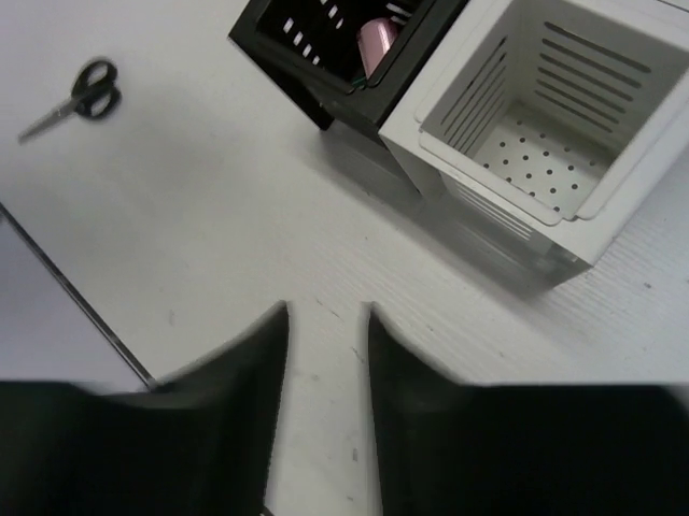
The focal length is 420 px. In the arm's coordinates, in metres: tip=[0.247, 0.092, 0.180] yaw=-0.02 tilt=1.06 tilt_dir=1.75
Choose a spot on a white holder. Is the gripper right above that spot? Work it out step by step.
White holder: pixel (484, 86)
Going straight down, the gripper lands at: (415, 317)
Gap right in the picture ≈ 0.056 m
Gap up in the picture ≈ 0.117 m
Picture right, in the arm's axes = (cos(yaw), sin(yaw)) = (cos(-0.02), sin(-0.02)) = (1.000, -0.020)
Picture up, in the arm's axes = (-sin(yaw), cos(yaw)) = (0.020, 1.000)
Move = gap right · picture right + gap up · picture up = 0.056 · (1.000, -0.020) + 0.117 · (0.020, 1.000) = (0.058, 0.116) m
Target = tip + move = (0.247, 0.092) + (0.058, 0.116) = (0.305, 0.208) m
Length of the move = √(0.058² + 0.116²) = 0.130 m
Lined up (within 0.02 m)? 0.130 ≥ 0.02, so no
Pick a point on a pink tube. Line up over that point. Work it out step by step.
Pink tube: pixel (377, 38)
Going straight down, the gripper lands at: (415, 317)
Gap right in the picture ≈ -0.009 m
Gap up in the picture ≈ 0.179 m
Picture right, in the arm's axes = (cos(yaw), sin(yaw)) = (cos(-0.02), sin(-0.02)) = (1.000, -0.020)
Picture up, in the arm's axes = (-sin(yaw), cos(yaw)) = (0.020, 1.000)
Move = gap right · picture right + gap up · picture up = -0.009 · (1.000, -0.020) + 0.179 · (0.020, 1.000) = (-0.005, 0.179) m
Target = tip + move = (0.247, 0.092) + (-0.005, 0.179) = (0.242, 0.271) m
Length of the move = √((-0.005)² + 0.179²) = 0.179 m
Lined up to begin with (within 0.02 m)? 0.179 ≥ 0.02, so no
